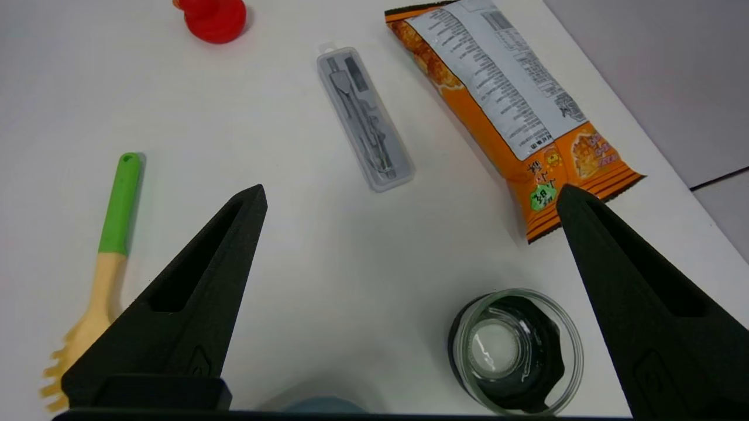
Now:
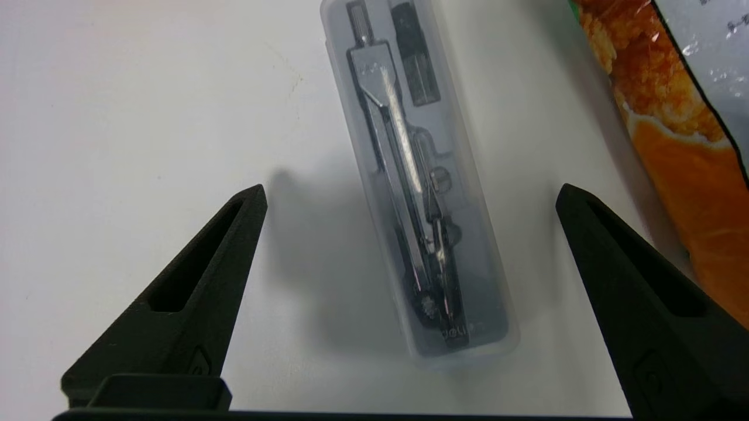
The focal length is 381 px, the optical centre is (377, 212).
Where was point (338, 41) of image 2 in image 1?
[325, 71]
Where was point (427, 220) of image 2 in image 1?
[370, 132]
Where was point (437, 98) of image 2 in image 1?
[367, 88]
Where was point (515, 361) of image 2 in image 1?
[417, 189]
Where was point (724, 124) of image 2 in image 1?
[460, 79]
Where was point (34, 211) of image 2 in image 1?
[185, 156]
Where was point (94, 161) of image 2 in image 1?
[214, 131]
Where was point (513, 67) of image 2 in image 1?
[395, 79]
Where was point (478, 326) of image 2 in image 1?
[398, 166]
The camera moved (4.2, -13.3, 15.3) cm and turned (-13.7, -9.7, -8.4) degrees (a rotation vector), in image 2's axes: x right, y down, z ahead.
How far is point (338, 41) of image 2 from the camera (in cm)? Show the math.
In image 1: (325, 71)
Lens distortion: small
Corrected for the turn = (325, 71) rotated by (13.7, 9.7, 8.4) degrees = (418, -46)
Parallax in y = -46 − 41 = -87 px
Pixels from centre = -46 − 212 = -258 px
Depth = (focal length × move down − pixels from centre × move ahead) ÷ parallax = (381 × (-13.3) − (-258) × 15.3) ÷ (-87) = (-5067.3 − (-3947.4)) ÷ (-87) = -1119.9 ÷ (-87) = 12.9 cm
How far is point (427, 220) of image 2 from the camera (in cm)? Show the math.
In image 1: (370, 132)
Lens distortion: small
Corrected for the turn = (370, 132) rotated by (13.7, 9.7, 8.4) degrees = (457, 33)
Parallax in y = 33 − 220 = -187 px
Pixels from centre = 33 − 212 = -179 px
Depth = (focal length × move down − pixels from centre × move ahead) ÷ parallax = (381 × (-13.3) − (-179) × 15.3) ÷ (-187) = (-5067.3 − (-2738.7)) ÷ (-187) = -2328.6 ÷ (-187) = 12.5 cm
